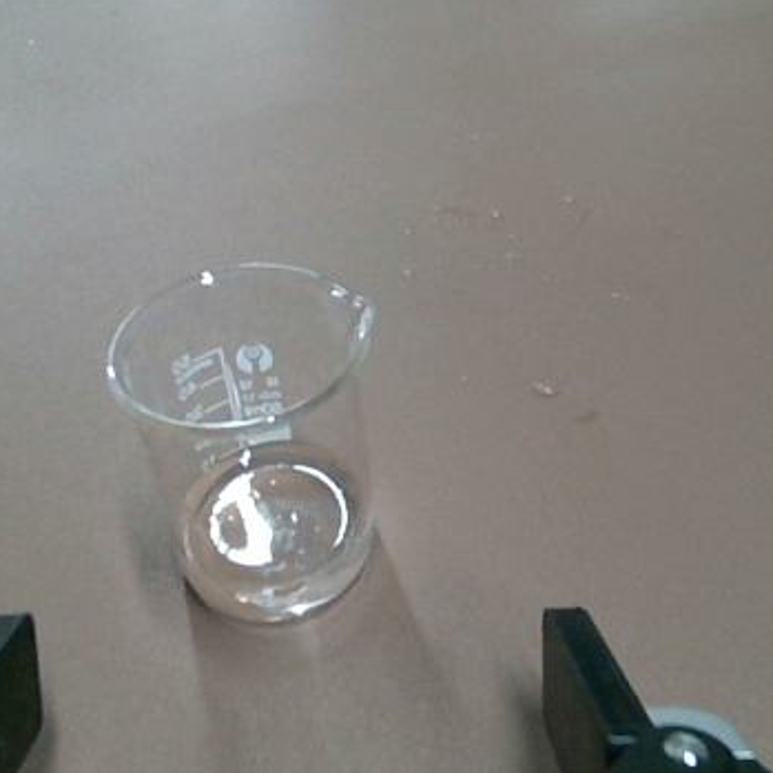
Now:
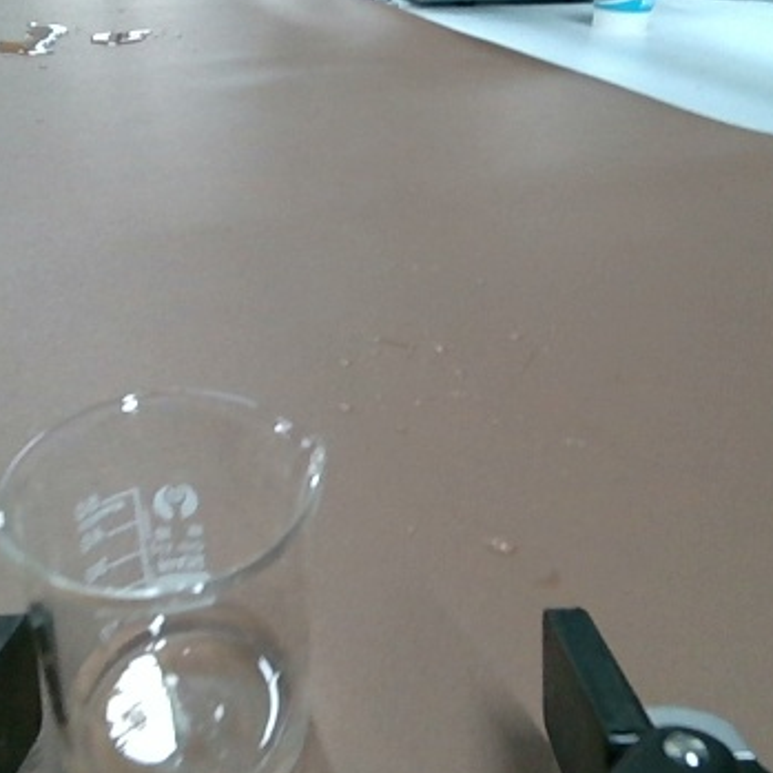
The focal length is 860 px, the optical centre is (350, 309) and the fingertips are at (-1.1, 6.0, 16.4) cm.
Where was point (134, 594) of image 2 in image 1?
[224, 425]
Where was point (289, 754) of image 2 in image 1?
[357, 556]
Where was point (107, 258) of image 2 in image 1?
[187, 144]
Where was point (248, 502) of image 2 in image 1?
[312, 355]
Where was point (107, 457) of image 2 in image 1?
[195, 324]
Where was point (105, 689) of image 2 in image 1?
[209, 506]
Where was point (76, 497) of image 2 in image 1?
[172, 356]
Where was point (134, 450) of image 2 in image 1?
[217, 318]
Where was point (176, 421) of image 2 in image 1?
[250, 292]
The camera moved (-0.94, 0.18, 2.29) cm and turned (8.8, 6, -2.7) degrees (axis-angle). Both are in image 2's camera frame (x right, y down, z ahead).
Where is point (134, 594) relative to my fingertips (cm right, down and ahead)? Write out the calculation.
In image 1: (224, 425)
Lens distortion: small, but the parallax is too slight for a reliable depth
Depth ≈ 16.1 cm
Right of the camera = (x − centre x) × depth ÷ focal length = (134 − 350) × 16.1 ÷ 860 = -4.0 cm
Down from the camera = (y − centre y) × depth ÷ focal length = (594 − 309) × 16.1 ÷ 860 = 5.3 cm
Offset = (right, down, depth) − fingertips = (-4.0, 5.3, 16.1) − (-1.1, 6.0, 16.4) = (-2.9, -0.7, -0.3) cm
Between the fingers? maybe
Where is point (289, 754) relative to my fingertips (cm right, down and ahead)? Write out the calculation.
In image 1: (357, 556)
Lens distortion: small
Corrected for the turn = (357, 556) rotated by (-8.8, -6, 2.7) degrees = (249, 707)
Parallax in y = 707 − 754 = -47 px
Pixels from centre = 707 − 309 = 398 px
Depth = (focal length × move down − pixels from centre × move ahead) ÷ parallax = (860 × 0.18 − 398 × 2.29) ÷ (-47) = (154.8 − 911.42) ÷ (-47) = -756.62 ÷ (-47) = 16.1 cm
Right of the camera = (x − centre x) × depth ÷ focal length = (289 − 350) × 16.1 ÷ 860 = -1.1 cm
Down from the camera = (y − centre y) × depth ÷ focal length = (754 − 309) × 16.1 ÷ 860 = 8.3 cm
Offset = (right, down, depth) − fingertips = (-1.1, 8.3, 16.1) − (-1.1, 6.0, 16.4) = (0.0, 2.3, -0.3) cm
Between the fingers? no
